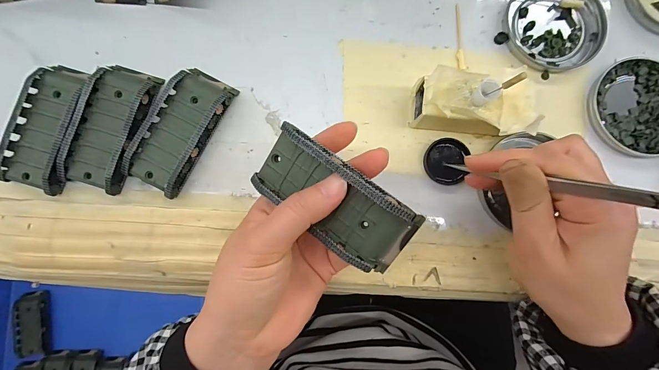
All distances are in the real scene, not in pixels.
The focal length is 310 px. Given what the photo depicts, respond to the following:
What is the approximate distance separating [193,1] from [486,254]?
314 millimetres

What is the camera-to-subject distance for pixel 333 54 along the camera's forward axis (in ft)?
0.846

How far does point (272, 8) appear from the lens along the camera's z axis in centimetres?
26.4

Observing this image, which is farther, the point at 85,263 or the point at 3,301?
the point at 3,301

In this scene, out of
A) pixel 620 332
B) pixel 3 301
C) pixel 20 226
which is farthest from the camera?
pixel 3 301

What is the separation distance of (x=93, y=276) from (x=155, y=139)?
115 mm

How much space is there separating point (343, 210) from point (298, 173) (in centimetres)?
3.5

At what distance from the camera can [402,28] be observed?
10.26 inches

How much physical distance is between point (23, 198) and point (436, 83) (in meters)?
0.320

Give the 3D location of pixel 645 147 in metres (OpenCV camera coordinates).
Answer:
(0.245, -0.029, 0.241)

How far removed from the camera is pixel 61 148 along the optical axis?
0.231 m

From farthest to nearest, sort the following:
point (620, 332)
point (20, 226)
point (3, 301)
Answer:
point (3, 301), point (20, 226), point (620, 332)

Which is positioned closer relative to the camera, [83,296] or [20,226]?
[20,226]

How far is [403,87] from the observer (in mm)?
253

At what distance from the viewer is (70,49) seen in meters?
0.258

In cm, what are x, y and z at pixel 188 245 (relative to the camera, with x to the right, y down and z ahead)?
(-10.5, 4.5, 23.1)

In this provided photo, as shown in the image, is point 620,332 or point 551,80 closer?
point 620,332

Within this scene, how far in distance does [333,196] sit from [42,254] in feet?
0.747

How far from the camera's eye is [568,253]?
0.174 m

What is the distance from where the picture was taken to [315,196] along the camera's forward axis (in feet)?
0.540

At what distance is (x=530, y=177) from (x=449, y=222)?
0.268 ft

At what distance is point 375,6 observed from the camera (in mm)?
263

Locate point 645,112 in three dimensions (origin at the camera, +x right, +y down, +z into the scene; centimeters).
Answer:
(25.4, -5.8, 25.1)
